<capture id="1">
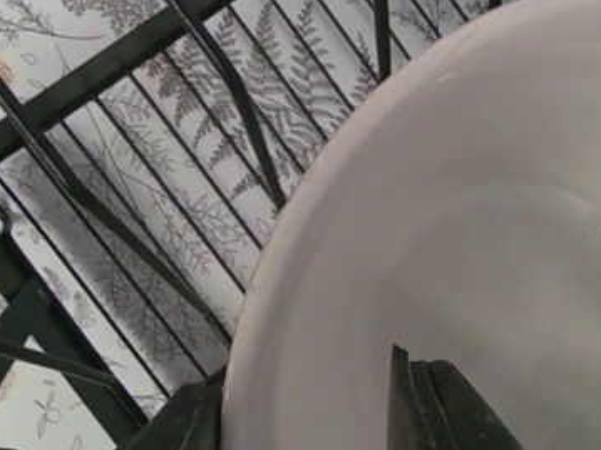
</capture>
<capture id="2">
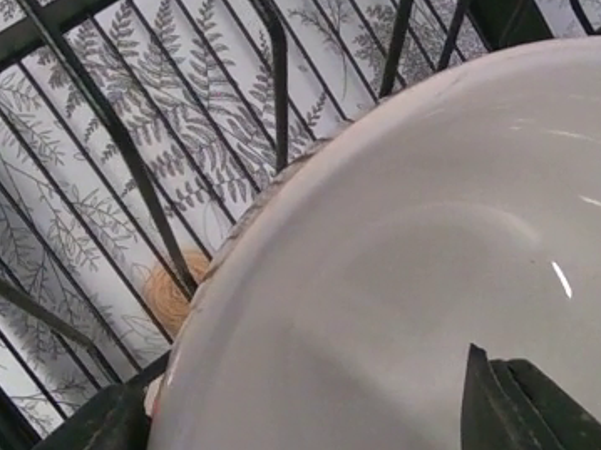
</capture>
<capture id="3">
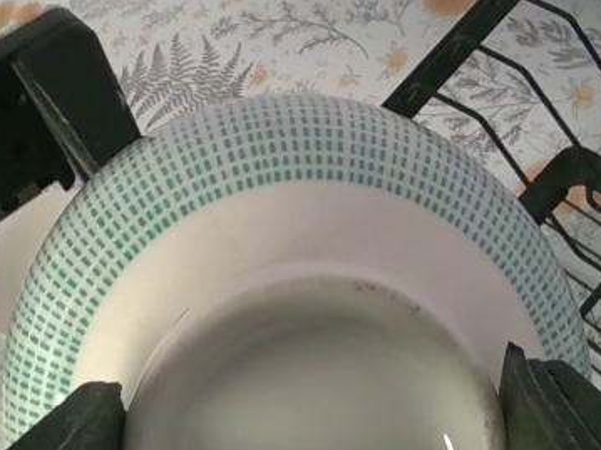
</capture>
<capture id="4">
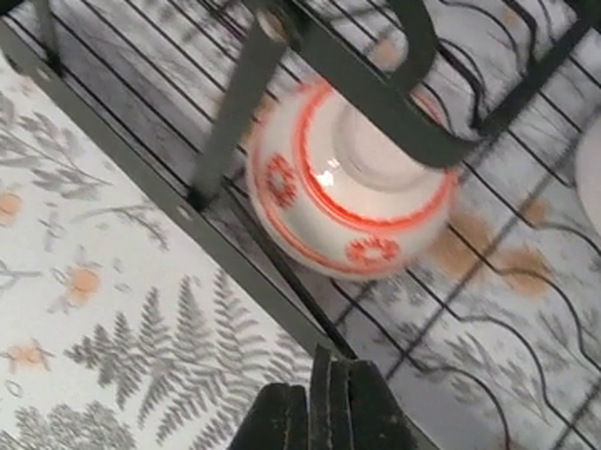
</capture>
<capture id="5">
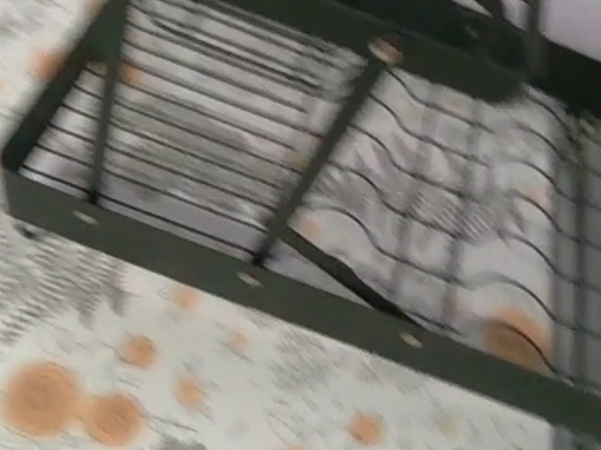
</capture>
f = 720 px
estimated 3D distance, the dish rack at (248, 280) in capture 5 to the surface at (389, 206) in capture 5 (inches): 5.7
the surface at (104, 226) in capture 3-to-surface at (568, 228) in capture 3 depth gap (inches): 13.1
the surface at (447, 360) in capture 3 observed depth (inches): 3.5
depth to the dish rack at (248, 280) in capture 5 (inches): 15.7
